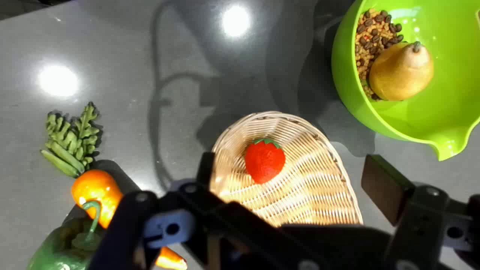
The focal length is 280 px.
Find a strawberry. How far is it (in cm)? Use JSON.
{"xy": [264, 161], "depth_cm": 29.3}
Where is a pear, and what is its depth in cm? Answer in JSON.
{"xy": [401, 72], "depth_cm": 30.0}
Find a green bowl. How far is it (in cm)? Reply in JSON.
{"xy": [347, 86], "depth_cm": 28.6}
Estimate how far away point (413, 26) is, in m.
0.351
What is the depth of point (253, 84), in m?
0.337
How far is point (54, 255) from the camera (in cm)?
23.3
